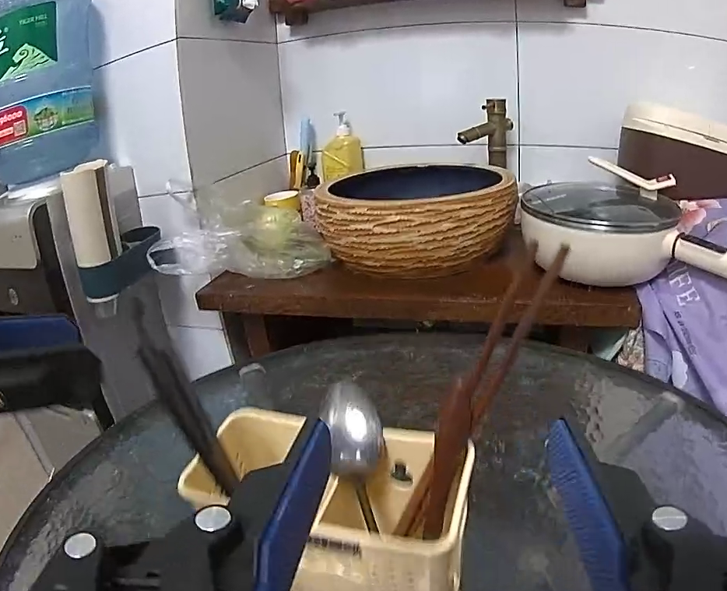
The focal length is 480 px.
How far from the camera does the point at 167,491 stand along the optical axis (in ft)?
1.41

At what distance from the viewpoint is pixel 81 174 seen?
2.246ft

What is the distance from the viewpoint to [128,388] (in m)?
0.93

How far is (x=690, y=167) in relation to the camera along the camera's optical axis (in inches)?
28.47

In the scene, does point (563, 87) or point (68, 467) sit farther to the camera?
point (563, 87)

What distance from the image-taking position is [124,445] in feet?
1.63

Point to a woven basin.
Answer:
(416, 219)

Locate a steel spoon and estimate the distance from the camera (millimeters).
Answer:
(352,429), 248 millimeters

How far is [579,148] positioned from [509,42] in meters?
0.30

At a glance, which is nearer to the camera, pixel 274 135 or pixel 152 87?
pixel 152 87

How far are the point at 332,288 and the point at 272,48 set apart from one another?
693 millimetres

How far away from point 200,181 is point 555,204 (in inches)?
26.43

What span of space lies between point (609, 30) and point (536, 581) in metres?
1.09

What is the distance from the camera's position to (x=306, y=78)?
1.13 meters

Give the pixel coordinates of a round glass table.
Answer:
(712, 445)

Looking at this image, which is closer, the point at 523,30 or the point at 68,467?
the point at 68,467

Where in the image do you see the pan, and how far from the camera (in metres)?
(595,242), 0.652 metres

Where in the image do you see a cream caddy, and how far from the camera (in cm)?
(377,585), 20.6 cm

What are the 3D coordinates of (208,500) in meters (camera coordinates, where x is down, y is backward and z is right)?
(0.101, -0.217, -0.081)

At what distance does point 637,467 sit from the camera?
374mm

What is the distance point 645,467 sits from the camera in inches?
14.56

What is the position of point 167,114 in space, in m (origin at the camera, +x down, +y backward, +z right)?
(-0.346, -0.835, -0.393)
